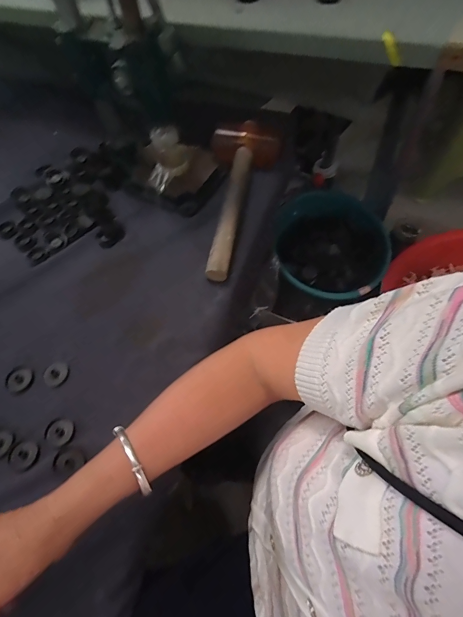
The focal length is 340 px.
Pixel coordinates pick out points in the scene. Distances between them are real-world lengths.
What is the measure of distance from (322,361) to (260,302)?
532 millimetres

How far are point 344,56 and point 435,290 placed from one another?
1.285 ft

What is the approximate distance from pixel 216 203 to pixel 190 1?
30.5cm

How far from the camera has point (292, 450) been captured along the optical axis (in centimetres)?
27.4

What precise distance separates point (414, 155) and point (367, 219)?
73.9cm

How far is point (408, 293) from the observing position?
0.216 metres

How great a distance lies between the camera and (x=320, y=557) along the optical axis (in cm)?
20.6

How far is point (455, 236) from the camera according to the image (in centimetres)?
92.4

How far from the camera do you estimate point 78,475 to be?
0.942 feet

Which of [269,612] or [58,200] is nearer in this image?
[269,612]

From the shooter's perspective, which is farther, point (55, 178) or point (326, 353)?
point (55, 178)

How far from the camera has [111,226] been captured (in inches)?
21.17

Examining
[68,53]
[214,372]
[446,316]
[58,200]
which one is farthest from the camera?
[58,200]

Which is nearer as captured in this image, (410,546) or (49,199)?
(410,546)

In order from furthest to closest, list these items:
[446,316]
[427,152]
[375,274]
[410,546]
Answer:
[427,152] > [375,274] > [446,316] > [410,546]

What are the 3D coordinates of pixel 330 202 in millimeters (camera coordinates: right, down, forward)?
(234, -249, 799)

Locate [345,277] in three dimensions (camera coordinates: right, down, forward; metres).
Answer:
(0.256, -0.069, 0.761)

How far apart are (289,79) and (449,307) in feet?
2.104

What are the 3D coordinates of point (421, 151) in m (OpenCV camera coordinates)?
(0.702, -0.580, 1.251)

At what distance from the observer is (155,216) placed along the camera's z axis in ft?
1.822

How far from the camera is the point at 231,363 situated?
1.006 ft

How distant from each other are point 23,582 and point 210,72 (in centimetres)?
77.4

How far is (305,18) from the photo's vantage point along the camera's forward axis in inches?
20.13
